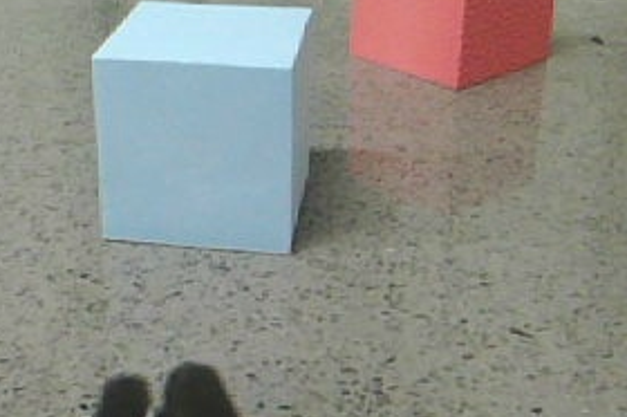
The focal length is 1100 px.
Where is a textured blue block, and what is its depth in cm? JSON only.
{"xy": [202, 133], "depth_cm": 32.6}
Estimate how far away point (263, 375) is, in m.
0.278
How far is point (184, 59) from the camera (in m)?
0.320
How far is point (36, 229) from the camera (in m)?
0.355
